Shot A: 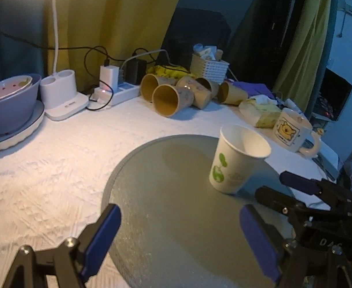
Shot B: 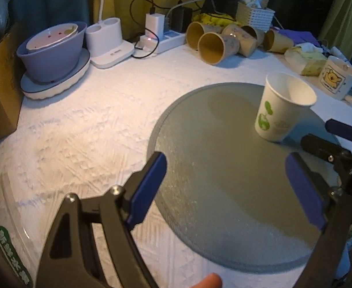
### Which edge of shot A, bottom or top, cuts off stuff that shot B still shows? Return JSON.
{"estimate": "bottom"}

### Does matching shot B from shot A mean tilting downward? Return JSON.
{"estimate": "yes"}

